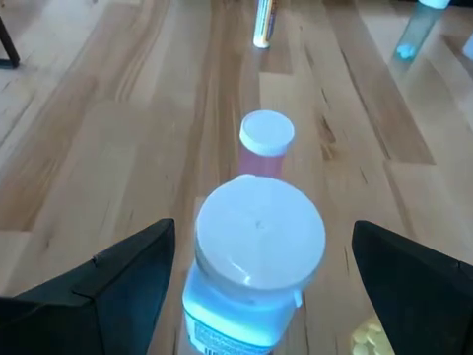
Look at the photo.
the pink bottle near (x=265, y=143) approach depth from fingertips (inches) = 2.0
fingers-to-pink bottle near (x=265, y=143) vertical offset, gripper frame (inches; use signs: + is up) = +0.8
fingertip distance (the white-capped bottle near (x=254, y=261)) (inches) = 1.2
